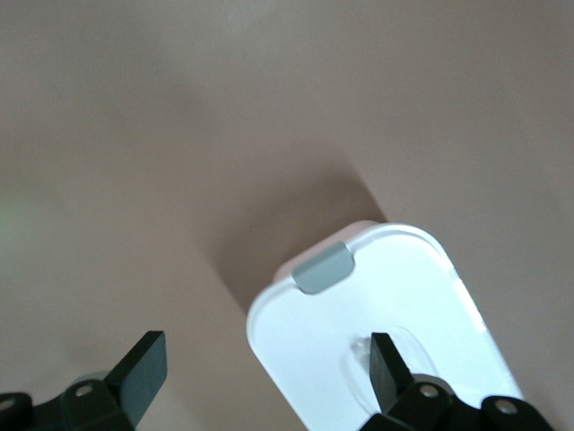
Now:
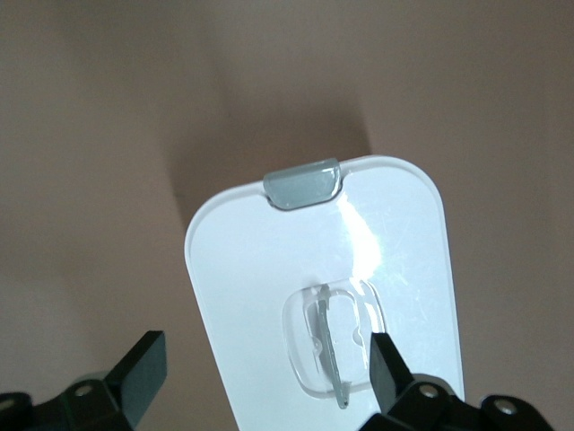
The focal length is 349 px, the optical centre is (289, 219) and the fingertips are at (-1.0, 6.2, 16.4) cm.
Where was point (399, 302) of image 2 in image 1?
[432, 333]
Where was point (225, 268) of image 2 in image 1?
[285, 349]
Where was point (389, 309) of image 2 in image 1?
[425, 340]
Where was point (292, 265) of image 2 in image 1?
[335, 330]
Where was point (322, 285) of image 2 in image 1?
[364, 338]
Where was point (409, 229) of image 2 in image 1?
[421, 276]
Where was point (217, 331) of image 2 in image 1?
[294, 397]
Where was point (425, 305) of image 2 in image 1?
[455, 330]
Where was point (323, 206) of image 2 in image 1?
[344, 281]
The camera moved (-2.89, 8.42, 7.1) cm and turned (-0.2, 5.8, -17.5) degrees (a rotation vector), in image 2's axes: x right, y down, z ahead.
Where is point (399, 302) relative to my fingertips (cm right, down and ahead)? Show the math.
Same point in image 1: (432, 333)
Lens distortion: small
Without the rotation = (432, 333) rotated by (0.2, -5.8, 17.5) degrees = (354, 360)
Parallax in y = 360 − 302 = 58 px
Pixels from centre = 360 − 219 = 141 px
Depth = (focal length × move down − pixels from centre × move ahead) ÷ parallax = (349 × 8.42 − 141 × 7.1) ÷ 58 = (2938.58 − 1001.1) ÷ 58 = 1937.48 ÷ 58 = 33.4 cm
Right of the camera = (x − centre x) × depth ÷ focal length = (399 − 289) × 33.4 ÷ 349 = 10.5 cm
Down from the camera = (y − centre y) × depth ÷ focal length = (302 − 219) × 33.4 ÷ 349 = 7.9 cm
Offset = (right, down, depth) − fingertips = (10.5, 7.9, 33.4) − (-1.0, 6.2, 16.4) = (11.5, 1.7, 17.0) cm
Between the fingers? no
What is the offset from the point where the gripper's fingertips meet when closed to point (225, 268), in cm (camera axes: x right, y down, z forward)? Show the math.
Same point in image 1: (285, 349)
Lens distortion: small
Without the rotation = (285, 349) rotated by (0.2, -5.8, 17.5) degrees = (211, 336)
Parallax in y = 336 − 268 = 68 px
Pixels from centre = 336 − 219 = 117 px
Depth = (focal length × move down − pixels from centre × move ahead) ÷ parallax = (349 × 8.42 − 117 × 7.1) ÷ 68 = (2938.58 − 830.7) ÷ 68 = 2107.88 ÷ 68 = 31.0 cm
Right of the camera = (x − centre x) × depth ÷ focal length = (225 − 289) × 31.0 ÷ 349 = -5.7 cm
Down from the camera = (y − centre y) × depth ÷ focal length = (268 − 219) × 31.0 ÷ 349 = 4.4 cm
Offset = (right, down, depth) − fingertips = (-5.7, 4.4, 31.0) − (-1.0, 6.2, 16.4) = (-4.7, -1.8, 14.6) cm
Between the fingers? no
